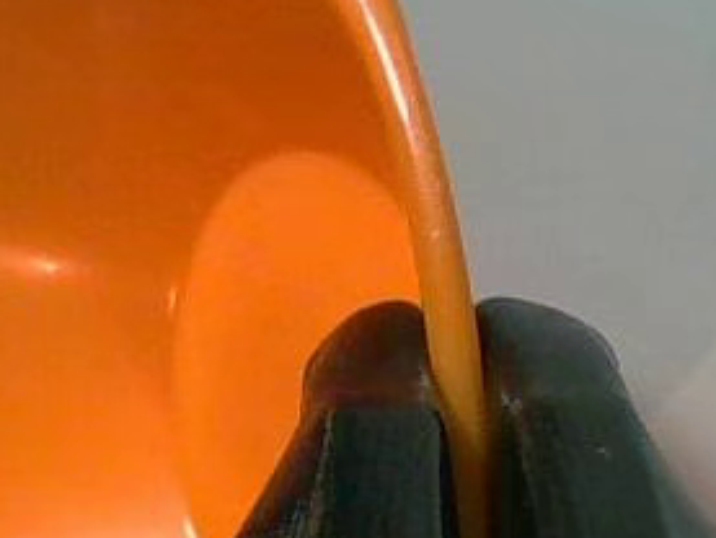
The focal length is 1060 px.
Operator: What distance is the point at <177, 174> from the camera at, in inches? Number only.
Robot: 7.5
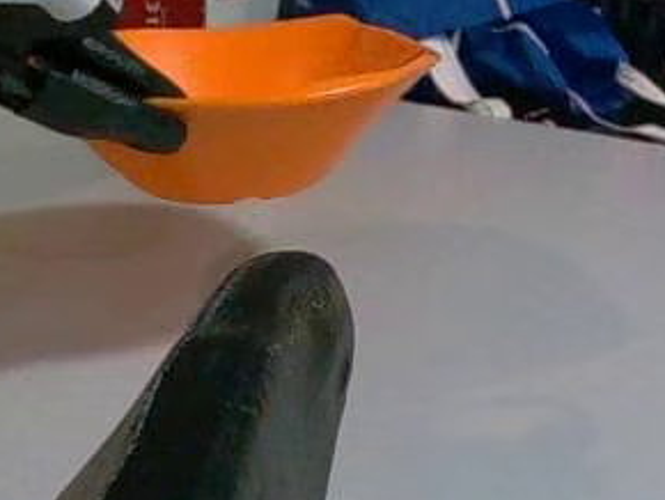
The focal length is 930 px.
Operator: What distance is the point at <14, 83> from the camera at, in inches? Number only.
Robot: 11.9
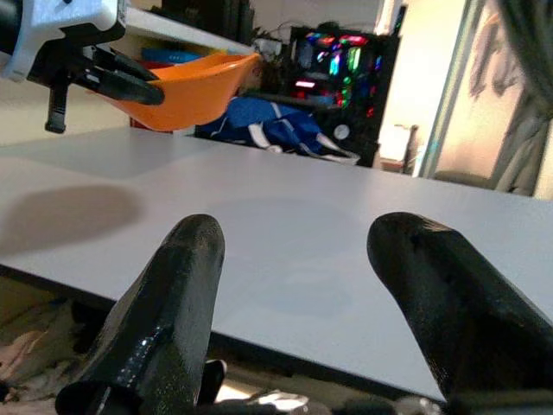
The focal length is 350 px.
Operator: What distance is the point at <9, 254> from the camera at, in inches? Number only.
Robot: 13.5
